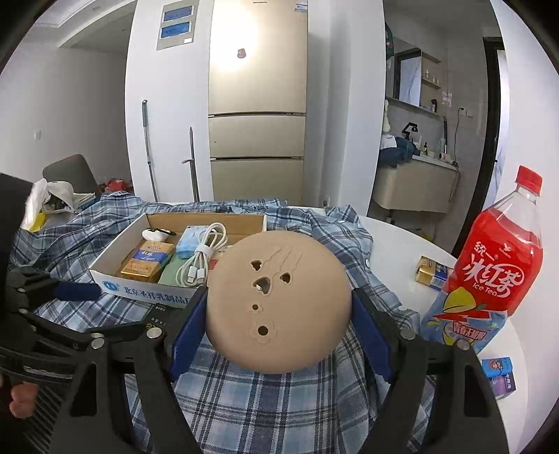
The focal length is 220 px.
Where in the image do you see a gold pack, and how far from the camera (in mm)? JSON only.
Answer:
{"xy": [431, 272], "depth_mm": 268}

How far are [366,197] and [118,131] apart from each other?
356.4cm

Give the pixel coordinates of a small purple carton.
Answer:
[499,380]

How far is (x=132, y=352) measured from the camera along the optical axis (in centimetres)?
6.1

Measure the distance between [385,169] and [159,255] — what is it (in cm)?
141.3

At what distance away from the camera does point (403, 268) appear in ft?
1.039

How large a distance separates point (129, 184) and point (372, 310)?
357.6cm

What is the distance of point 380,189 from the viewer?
1.376m

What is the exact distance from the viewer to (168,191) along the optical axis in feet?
5.576

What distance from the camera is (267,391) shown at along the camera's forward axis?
15.4 cm

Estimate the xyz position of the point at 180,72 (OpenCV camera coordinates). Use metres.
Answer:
(-0.763, -1.257, 1.192)

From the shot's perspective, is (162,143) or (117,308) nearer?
(117,308)

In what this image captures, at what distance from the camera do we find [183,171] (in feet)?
5.308

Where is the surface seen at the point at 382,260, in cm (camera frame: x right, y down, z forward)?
(17.9, 4.6, 33.7)

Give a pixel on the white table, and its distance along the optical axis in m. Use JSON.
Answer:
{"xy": [394, 244], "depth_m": 0.382}

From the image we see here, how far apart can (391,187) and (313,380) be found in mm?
1423

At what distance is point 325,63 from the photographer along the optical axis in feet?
4.104

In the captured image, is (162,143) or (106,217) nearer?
(106,217)

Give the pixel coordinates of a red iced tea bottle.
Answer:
(489,275)

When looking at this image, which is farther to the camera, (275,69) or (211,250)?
(275,69)

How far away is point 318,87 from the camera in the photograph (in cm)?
136.5

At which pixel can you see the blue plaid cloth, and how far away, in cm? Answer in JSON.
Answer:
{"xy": [279, 401], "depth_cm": 14.6}
